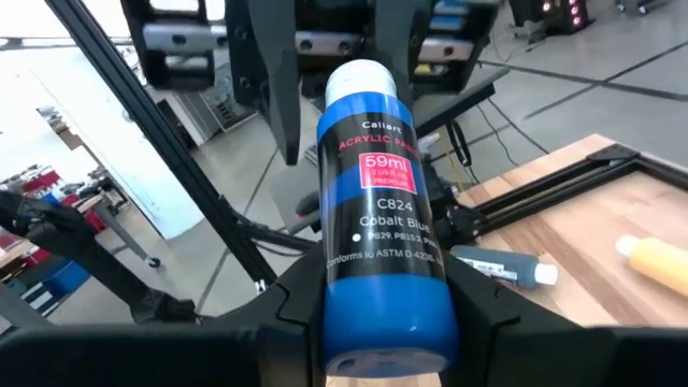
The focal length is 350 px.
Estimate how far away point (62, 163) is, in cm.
451.7
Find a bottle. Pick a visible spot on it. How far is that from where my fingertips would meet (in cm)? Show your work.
Where the fingertips would meet: pixel (377, 254), depth ≈ 10.9 cm
Bottle: pixel (390, 331), depth ≈ 6.6 cm
Ahead = object depth − fingertip depth = 6.6 − 10.9 = -4.3 cm
Right of the fingertips ≈ -0.2 cm
Down from the fingertips ≈ 0.7 cm
Straight-line distance = √(ahead² + right² + down²) = √((-4.3)² + (-0.2)² + 0.7²) = 4.4 cm
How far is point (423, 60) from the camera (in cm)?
20.0
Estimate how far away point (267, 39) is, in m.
0.14
